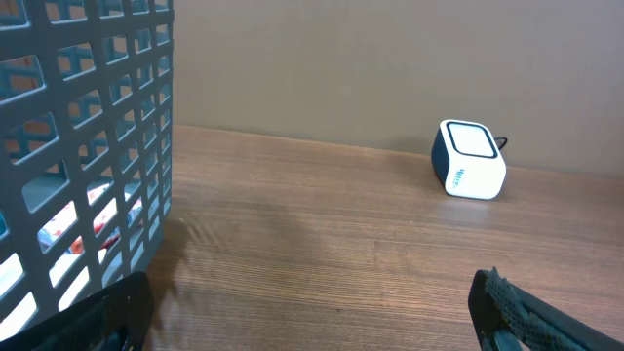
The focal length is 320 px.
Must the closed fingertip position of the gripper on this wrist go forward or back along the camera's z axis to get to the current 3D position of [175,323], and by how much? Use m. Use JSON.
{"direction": "forward", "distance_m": 0.169}

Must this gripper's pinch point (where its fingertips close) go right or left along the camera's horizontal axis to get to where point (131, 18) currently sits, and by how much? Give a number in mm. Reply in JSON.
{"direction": "left", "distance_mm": 109}

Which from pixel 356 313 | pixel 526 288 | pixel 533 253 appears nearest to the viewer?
pixel 356 313

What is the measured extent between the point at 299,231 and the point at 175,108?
41.0cm

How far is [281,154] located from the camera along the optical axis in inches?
22.09

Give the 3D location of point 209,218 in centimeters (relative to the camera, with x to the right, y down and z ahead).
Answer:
(-12.6, 5.2, 38.7)

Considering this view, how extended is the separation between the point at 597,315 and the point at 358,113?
444mm

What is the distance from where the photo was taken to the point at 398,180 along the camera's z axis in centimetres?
52.5

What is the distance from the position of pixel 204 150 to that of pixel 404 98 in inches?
14.78

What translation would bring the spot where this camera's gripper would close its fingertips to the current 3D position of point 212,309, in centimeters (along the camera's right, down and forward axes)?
(-8.8, 8.5, 18.5)

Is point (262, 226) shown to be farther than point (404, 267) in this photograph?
Yes

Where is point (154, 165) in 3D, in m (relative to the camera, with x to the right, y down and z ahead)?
(-0.140, -0.010, 0.280)

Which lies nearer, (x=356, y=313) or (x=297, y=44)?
(x=356, y=313)

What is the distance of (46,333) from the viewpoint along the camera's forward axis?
61mm

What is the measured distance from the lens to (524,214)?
48.1 centimetres

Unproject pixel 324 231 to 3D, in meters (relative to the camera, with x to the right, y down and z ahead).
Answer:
(0.015, 0.068, 0.392)

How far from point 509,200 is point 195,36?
606 millimetres

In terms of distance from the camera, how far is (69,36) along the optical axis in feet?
0.45

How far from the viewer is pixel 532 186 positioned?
22.23 inches

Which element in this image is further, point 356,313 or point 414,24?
point 414,24

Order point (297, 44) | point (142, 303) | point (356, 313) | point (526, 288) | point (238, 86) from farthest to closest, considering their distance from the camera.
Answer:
point (238, 86), point (297, 44), point (526, 288), point (356, 313), point (142, 303)

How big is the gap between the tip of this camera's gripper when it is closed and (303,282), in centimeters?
23.5

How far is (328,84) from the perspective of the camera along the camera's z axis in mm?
590

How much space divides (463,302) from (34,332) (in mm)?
345

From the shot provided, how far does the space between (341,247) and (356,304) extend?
0.08 metres

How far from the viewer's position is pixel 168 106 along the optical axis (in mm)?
283

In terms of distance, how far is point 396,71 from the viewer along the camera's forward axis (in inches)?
22.48
